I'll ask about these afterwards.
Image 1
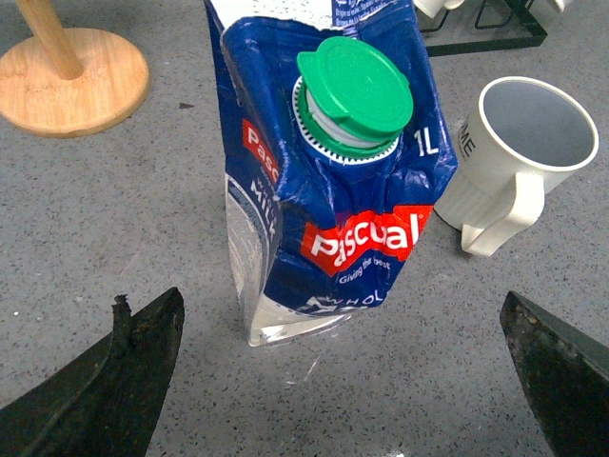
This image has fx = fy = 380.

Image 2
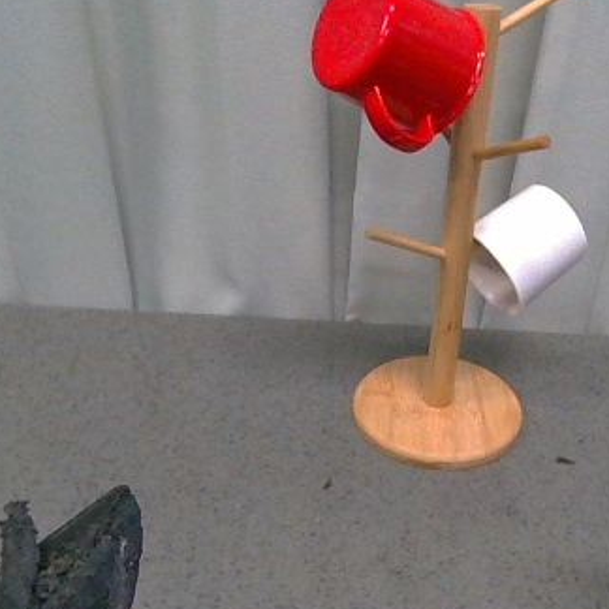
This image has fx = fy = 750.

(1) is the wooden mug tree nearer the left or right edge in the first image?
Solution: left
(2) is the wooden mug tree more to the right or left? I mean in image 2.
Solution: right
